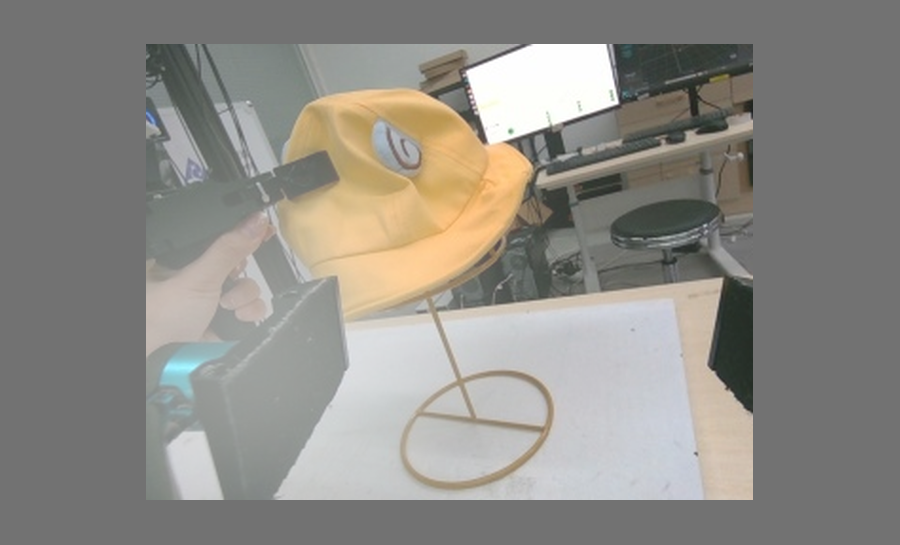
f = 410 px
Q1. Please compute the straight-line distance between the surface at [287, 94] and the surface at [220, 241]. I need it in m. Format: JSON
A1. {"result_m": 3.48}

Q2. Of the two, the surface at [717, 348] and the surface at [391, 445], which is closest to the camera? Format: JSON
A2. {"result": "surface at [717, 348]"}

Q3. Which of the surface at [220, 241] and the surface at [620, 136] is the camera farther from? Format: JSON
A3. {"result": "surface at [620, 136]"}

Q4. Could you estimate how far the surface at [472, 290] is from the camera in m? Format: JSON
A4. {"result_m": 1.85}

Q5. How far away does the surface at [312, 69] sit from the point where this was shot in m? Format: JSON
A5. {"result_m": 3.50}

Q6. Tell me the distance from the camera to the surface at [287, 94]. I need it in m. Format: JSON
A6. {"result_m": 3.27}

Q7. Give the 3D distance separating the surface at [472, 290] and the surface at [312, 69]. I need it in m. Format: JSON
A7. {"result_m": 2.71}

